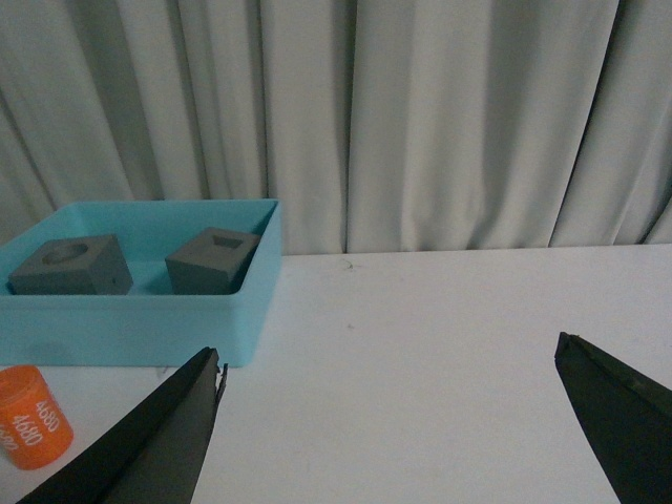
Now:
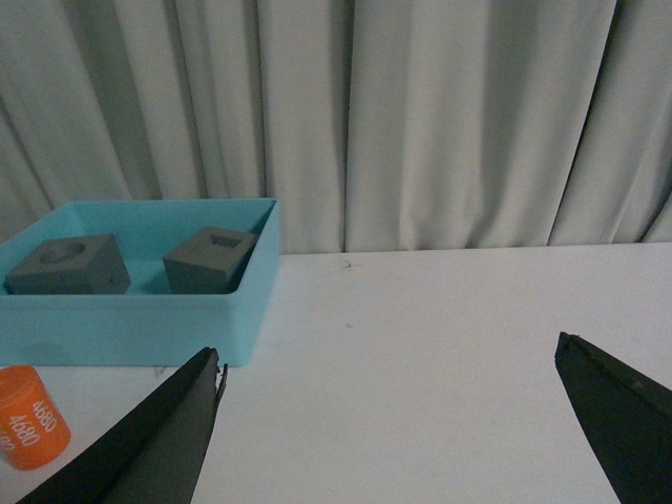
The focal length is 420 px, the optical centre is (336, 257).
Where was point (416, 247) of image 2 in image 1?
[417, 248]
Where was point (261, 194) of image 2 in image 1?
[263, 195]
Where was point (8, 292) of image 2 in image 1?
[11, 292]
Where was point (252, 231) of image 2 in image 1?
[254, 232]
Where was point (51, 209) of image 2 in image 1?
[54, 209]
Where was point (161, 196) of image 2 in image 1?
[163, 196]
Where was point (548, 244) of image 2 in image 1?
[550, 245]
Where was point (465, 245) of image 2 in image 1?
[467, 246]
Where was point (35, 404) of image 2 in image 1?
[38, 404]
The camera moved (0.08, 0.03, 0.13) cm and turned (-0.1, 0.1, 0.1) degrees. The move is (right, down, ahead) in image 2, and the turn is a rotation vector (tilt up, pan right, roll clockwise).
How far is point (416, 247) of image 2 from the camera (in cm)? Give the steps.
In image 1: (417, 248)
Lens distortion: small
Without the rotation = (417, 248) rotated by (0.1, -0.1, -0.1) degrees = (416, 247)
Shift in x = 416 - 416 = 0 px, too small to triangulate
Estimated depth ≈ 67.7 cm
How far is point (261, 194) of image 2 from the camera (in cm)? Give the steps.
In image 1: (263, 195)
Lens distortion: small
Without the rotation = (263, 195) rotated by (0.1, -0.1, -0.1) degrees = (262, 194)
Shift in x = 262 - 261 = 1 px, too small to triangulate
Estimated depth ≈ 60.8 cm
